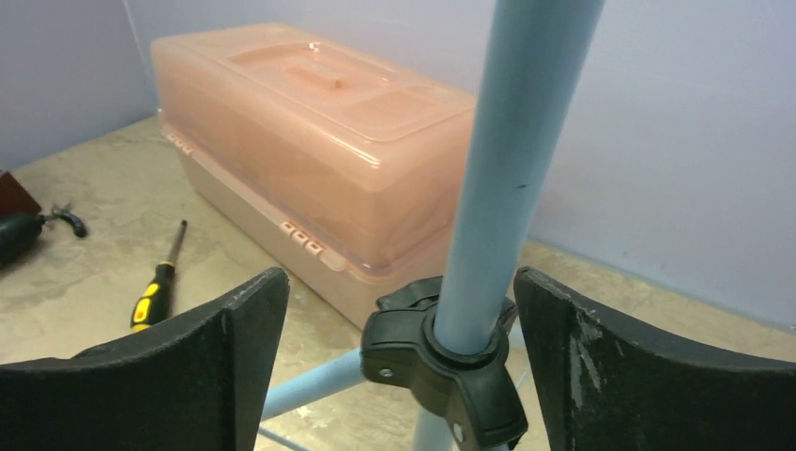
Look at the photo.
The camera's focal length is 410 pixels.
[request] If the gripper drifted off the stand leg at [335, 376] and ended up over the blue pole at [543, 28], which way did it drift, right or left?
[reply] right
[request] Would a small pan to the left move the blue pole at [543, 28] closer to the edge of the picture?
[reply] yes
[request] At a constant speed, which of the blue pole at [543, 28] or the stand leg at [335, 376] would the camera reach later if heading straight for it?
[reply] the stand leg
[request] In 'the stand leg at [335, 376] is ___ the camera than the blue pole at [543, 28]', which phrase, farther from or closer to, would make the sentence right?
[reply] farther from
